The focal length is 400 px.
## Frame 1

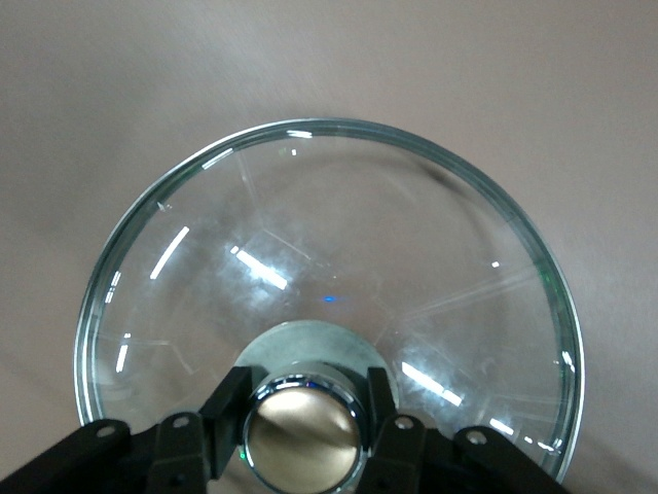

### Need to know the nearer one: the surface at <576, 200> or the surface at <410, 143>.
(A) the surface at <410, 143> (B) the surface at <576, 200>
A

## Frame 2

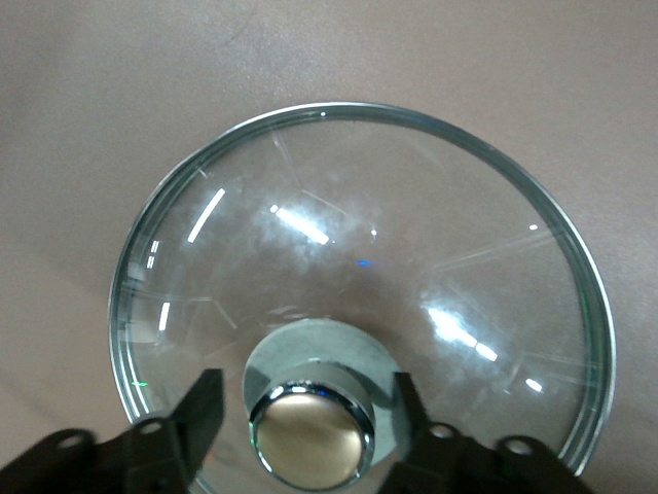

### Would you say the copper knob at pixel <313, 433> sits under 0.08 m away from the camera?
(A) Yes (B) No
B

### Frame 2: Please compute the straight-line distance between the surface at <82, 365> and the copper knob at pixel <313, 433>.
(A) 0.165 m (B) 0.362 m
A

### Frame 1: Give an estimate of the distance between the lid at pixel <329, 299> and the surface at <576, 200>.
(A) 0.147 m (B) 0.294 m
A

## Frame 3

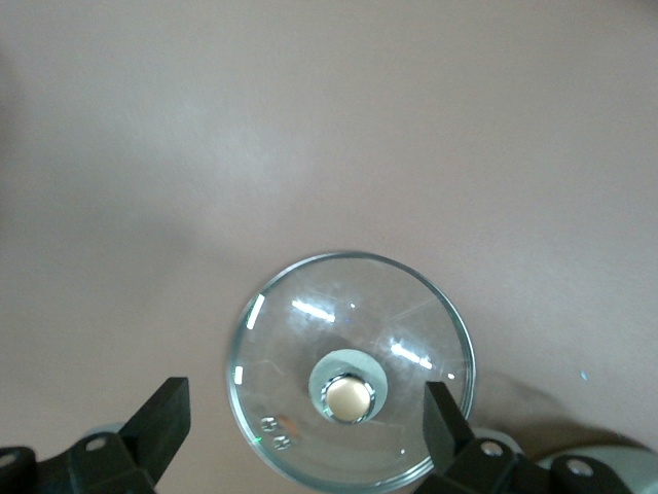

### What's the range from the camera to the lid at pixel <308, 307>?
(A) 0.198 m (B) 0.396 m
B

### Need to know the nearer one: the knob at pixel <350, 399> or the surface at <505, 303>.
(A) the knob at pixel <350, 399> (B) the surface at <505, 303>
A

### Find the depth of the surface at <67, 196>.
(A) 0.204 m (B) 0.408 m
B

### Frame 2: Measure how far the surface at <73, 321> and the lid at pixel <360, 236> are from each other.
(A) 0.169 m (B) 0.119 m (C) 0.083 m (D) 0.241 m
A

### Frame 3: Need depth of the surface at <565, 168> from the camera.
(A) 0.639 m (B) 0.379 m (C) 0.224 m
B

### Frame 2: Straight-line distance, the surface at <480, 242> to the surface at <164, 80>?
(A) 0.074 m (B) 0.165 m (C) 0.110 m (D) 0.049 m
B

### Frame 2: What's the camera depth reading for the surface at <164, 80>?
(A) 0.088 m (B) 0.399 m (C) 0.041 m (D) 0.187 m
D

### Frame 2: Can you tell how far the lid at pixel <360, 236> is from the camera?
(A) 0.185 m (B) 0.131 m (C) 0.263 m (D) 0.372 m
A

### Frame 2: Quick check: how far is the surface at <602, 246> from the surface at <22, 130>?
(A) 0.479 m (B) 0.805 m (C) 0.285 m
C

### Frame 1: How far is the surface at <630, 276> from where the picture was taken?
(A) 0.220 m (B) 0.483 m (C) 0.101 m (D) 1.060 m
A

